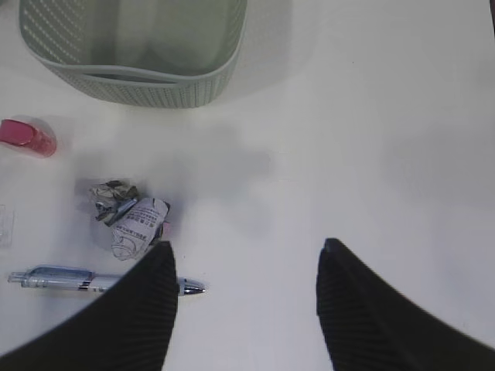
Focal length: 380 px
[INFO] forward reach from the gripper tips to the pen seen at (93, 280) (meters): 0.14
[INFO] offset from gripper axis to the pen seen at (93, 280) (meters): 0.12 left / 0.13 down
